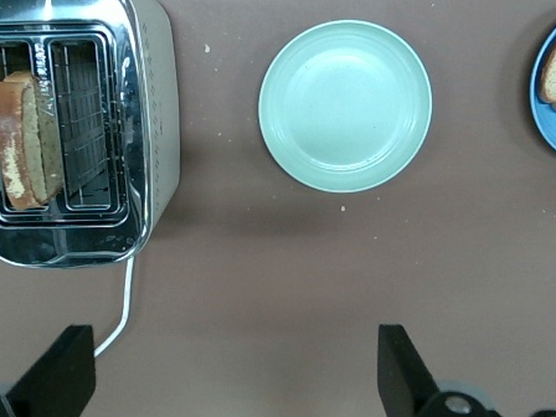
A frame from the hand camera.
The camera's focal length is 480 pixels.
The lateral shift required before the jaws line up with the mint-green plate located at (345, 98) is 10 centimeters to the right.
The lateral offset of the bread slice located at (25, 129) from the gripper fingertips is 17 centimeters to the left.
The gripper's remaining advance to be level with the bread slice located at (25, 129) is 19 centimeters.
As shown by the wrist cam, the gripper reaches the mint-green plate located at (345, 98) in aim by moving up.
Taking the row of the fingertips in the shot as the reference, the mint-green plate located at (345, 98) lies above it.
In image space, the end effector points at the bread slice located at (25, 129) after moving up.
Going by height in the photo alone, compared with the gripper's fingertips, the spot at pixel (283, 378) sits lower.
